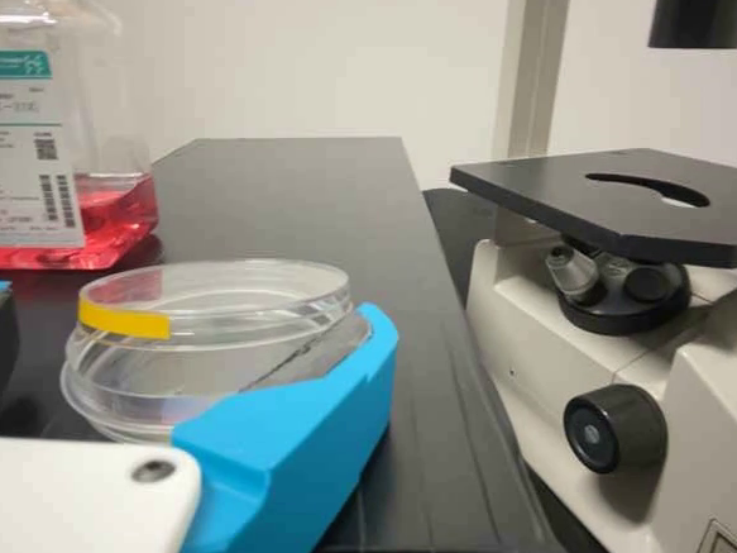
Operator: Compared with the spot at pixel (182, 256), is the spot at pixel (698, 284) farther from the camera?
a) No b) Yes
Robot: b
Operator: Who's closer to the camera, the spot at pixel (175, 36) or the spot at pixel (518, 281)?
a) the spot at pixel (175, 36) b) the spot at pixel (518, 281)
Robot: b
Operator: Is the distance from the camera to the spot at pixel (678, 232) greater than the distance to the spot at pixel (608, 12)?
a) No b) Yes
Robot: a
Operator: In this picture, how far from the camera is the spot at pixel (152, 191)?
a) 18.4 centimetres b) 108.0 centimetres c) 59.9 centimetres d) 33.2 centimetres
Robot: d
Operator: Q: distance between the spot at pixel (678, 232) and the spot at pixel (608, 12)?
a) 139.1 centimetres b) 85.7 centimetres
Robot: b
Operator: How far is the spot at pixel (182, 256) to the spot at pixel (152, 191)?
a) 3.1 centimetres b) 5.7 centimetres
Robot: b
